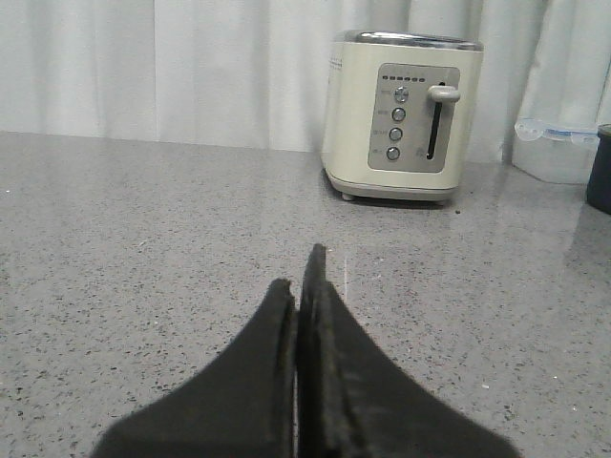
Which is more close to camera, the spot at <166, 256> or the spot at <249, 360>? Answer in a sentence.
When the spot at <166, 256> and the spot at <249, 360> are compared by distance to the camera, the closer is the spot at <249, 360>.
How far is the spot at <66, 94> away from the spot at <101, 429>? Answer in a sentence.
From the spot at <66, 94> to the spot at <101, 429> it is 65.1 centimetres.
The spot at <290, 371> — depth? Answer in a sentence.
The photo places the spot at <290, 371> at a depth of 7.5 centimetres.
